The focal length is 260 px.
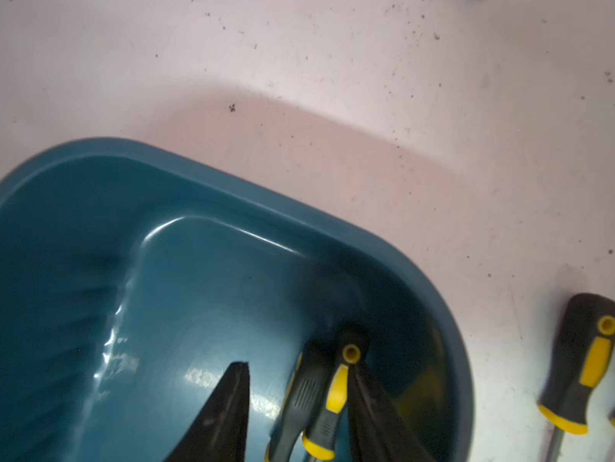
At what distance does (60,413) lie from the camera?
13.1 cm

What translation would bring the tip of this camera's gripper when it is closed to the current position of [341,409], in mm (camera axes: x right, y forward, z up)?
(18, 34, -32)

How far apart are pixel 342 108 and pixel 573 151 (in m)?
0.121

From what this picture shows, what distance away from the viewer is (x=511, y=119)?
0.446ft

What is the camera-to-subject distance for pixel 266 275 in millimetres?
139

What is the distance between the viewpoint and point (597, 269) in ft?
0.436

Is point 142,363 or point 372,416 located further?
point 142,363

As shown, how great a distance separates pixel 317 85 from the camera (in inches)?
5.50

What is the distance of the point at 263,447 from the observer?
0.137 meters

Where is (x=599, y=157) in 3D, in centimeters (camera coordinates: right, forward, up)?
(14.9, 13.4, 3.5)

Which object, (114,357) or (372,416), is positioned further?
(114,357)

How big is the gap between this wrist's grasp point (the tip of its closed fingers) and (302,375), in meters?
0.041

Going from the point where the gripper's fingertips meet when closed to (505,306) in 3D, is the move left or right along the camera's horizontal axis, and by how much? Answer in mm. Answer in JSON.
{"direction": "right", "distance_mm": 102}

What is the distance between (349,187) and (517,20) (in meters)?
0.120

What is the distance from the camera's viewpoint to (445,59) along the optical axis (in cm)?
13.8

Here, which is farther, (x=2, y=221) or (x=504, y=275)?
(x=504, y=275)

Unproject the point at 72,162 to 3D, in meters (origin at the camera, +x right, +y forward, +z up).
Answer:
(-0.080, 0.087, 0.022)

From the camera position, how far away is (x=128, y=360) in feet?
0.461

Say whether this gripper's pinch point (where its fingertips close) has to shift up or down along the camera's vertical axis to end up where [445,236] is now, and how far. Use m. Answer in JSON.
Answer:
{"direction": "up", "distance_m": 0.048}

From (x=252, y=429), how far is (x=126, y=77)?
7.62 inches

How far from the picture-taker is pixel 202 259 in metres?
0.140

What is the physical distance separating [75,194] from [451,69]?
183 millimetres

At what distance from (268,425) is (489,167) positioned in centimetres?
17.2

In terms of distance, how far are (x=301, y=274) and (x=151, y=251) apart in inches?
3.26

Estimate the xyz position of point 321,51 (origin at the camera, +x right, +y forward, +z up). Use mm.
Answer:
(7, 140, 91)
